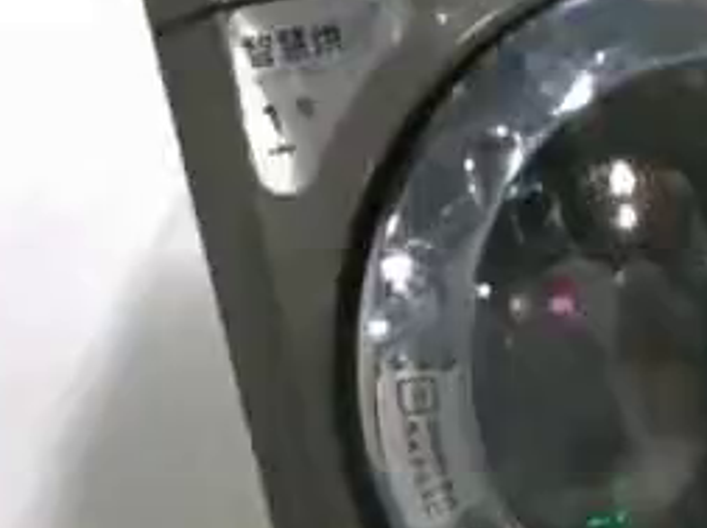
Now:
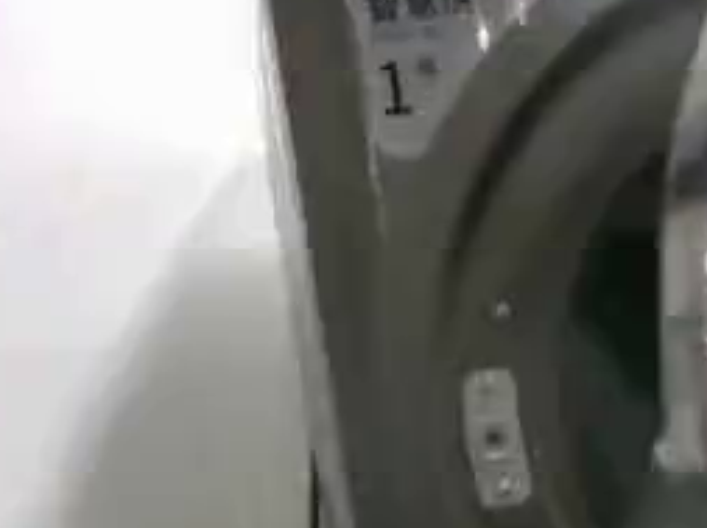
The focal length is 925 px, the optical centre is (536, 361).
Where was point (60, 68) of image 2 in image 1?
[10, 88]
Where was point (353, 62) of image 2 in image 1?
[237, 107]
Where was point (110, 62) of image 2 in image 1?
[58, 78]
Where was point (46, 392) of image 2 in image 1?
[26, 403]
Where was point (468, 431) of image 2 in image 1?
[373, 439]
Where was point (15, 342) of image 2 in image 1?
out of view
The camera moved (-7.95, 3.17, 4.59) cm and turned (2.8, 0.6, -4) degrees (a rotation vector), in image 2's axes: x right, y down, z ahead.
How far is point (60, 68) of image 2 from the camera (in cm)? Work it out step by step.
In image 1: (10, 88)
Lens distortion: small
With the camera's turn undone = (10, 88) rotated by (-2.8, -0.6, 4) degrees = (23, 99)
Parallax in x = 23 - 60 = -37 px
Pixels from centre = 23 - 536 = -513 px
Depth = (focal length * move right - pixels from centre * move ahead) / parallax = (925 * (-7.95) - (-513) * 4.59) / (-37) = (-7353.75 - (-2354.67)) / (-37) = -4999.08 / (-37) = 135.1 cm
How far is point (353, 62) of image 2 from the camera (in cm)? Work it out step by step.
In image 1: (237, 107)
Lens distortion: small
With the camera's turn undone = (237, 107) rotated by (-2.8, -0.6, 4) degrees = (247, 134)
Parallax in x = 247 - 353 = -106 px
Pixels from centre = 247 - 536 = -289 px
Depth = (focal length * move right - pixels from centre * move ahead) / parallax = (925 * (-7.95) - (-289) * 4.59) / (-106) = (-7353.75 - (-1326.51)) / (-106) = -6027.24 / (-106) = 56.9 cm
